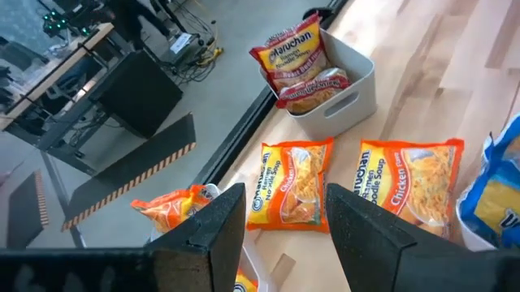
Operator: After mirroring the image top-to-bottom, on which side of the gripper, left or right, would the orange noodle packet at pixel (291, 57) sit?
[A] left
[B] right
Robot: [B]
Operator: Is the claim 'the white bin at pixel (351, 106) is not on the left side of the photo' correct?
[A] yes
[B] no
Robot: [A]
